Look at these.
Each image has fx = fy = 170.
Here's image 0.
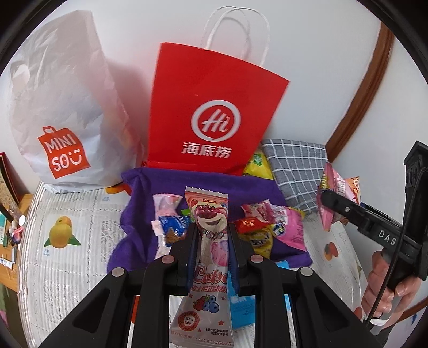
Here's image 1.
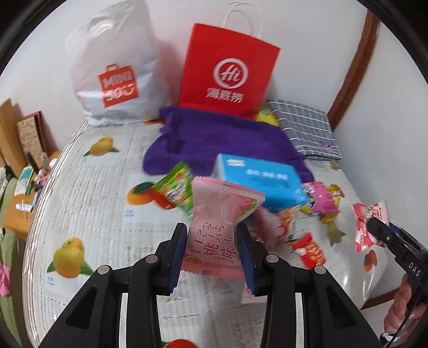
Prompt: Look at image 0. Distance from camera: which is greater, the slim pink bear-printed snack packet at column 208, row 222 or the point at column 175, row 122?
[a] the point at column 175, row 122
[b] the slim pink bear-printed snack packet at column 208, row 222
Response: [a]

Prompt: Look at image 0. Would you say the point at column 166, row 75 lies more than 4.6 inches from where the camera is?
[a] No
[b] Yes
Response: [b]

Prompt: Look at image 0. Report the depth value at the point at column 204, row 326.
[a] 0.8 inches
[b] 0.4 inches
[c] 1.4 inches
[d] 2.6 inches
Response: [d]

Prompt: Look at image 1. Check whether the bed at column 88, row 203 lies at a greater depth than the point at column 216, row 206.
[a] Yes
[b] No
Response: [a]

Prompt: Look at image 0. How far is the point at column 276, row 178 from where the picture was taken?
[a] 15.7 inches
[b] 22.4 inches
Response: [a]

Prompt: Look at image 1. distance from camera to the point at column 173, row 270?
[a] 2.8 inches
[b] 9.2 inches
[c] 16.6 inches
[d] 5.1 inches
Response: [a]

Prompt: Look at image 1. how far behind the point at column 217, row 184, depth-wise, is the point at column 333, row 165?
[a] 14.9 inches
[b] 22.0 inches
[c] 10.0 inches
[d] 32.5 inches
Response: [a]

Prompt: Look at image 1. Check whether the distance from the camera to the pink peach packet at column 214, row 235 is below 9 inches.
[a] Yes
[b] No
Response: [a]

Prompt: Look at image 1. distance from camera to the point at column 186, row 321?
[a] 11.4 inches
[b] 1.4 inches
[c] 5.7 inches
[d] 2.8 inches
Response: [c]

